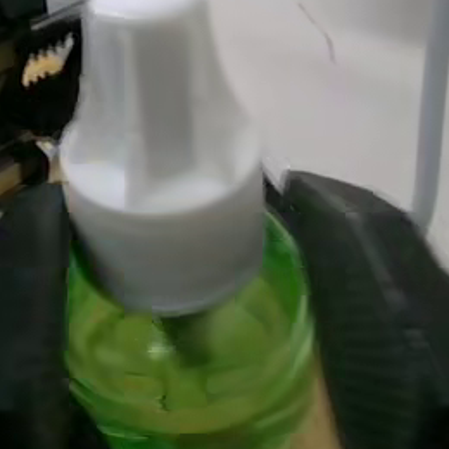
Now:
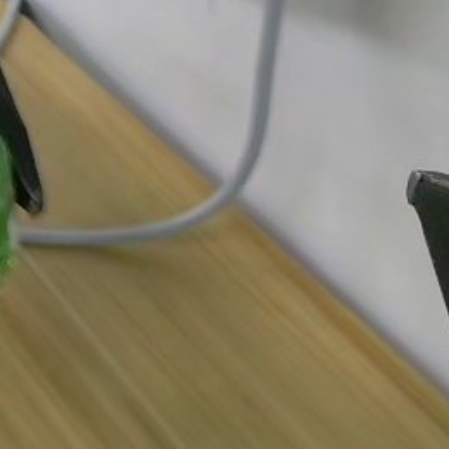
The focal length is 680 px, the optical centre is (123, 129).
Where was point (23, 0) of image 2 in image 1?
hidden
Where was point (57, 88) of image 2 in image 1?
hidden
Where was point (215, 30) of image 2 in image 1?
[339, 79]
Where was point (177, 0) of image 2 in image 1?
[286, 49]
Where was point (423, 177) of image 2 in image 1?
on the gripper
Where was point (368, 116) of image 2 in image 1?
out of view
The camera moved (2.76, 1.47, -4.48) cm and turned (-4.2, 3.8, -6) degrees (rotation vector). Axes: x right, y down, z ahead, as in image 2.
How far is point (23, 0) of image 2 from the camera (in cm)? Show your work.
Same point in image 1: hidden, so can't triangulate
Depth by eye ≈ 46.7 cm
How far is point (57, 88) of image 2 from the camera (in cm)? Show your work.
Same point in image 1: hidden, so can't triangulate
Depth by eye ≈ 40.3 cm
